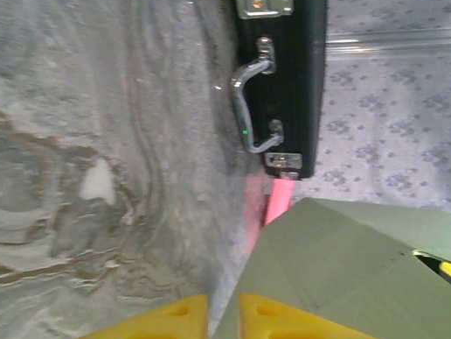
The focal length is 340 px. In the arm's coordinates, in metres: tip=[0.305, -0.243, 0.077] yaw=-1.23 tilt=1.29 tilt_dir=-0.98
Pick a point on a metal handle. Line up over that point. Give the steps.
Metal handle: pixel (265, 65)
Spot straight below the gripper: (38, 281)
Error right in the image ≈ 0.214 m
Error up in the image ≈ 0.091 m
Image right, in the arm's axes = (cos(yaw), sin(yaw)) = (cos(-1.23), sin(-1.23)) = (0.334, -0.942)
Image up, in the arm's axes = (-sin(yaw), cos(yaw)) = (0.942, 0.334)
Move = error right * image right + error up * image up = 0.214 * (0.334, -0.942) + 0.091 * (0.942, 0.334) = (0.157, -0.171) m
Goal = tip + move = (0.305, -0.243) + (0.157, -0.171) = (0.462, -0.414) m
Distance to move = sqrt(0.157^2 + (-0.171)^2) = 0.232 m
Already lined up (within 0.02 m)? 0.232 >= 0.02, so no
